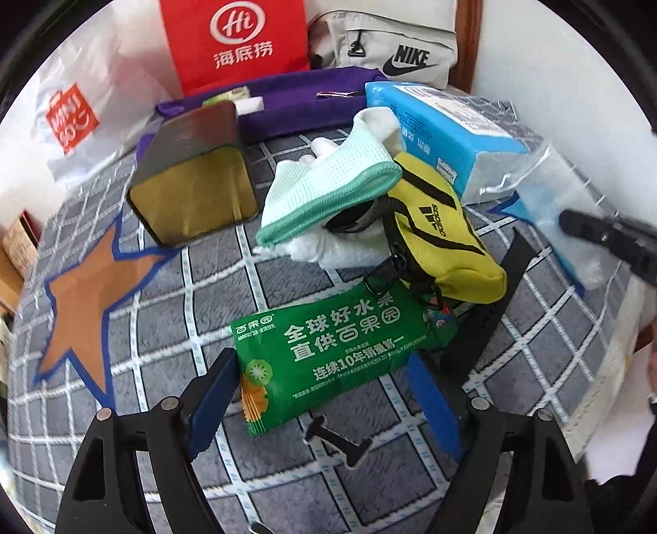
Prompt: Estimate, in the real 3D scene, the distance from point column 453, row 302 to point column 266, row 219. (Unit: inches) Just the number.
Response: 4.3

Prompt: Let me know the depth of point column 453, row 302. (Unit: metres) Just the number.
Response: 0.129

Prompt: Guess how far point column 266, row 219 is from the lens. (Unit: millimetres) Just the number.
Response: 114

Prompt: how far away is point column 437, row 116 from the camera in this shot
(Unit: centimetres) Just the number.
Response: 14.9

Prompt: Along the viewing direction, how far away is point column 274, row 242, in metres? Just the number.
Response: 0.114

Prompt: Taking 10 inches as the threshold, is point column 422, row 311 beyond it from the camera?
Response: no

